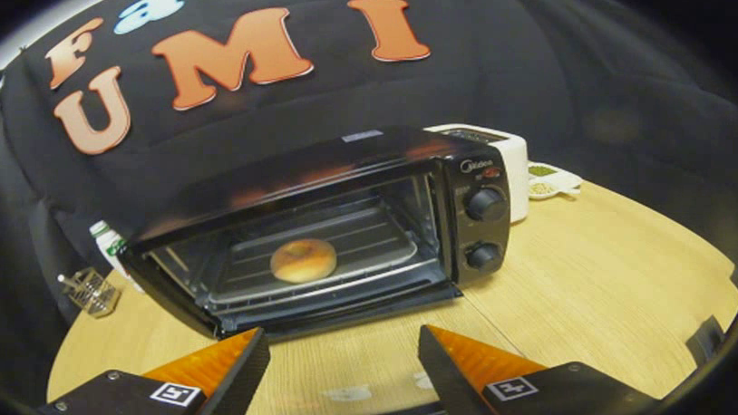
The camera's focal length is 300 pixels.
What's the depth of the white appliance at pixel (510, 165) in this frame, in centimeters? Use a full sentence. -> Seen from the camera, the white appliance at pixel (510, 165) lies at a depth of 37.4 centimeters.
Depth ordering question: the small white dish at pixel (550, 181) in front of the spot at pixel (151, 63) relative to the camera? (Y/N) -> Y
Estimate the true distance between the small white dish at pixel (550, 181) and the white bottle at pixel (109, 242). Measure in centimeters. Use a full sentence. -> Measured in 3D, the distance from the small white dish at pixel (550, 181) to the white bottle at pixel (109, 242) is 85.2 centimeters.
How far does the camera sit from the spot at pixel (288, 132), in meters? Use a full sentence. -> Relative to the camera, the spot at pixel (288, 132) sits at a depth of 0.794 meters.
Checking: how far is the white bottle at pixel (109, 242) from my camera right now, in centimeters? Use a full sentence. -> The distance from the camera to the white bottle at pixel (109, 242) is 39.5 centimeters.
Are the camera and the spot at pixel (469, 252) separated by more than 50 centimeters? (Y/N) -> N
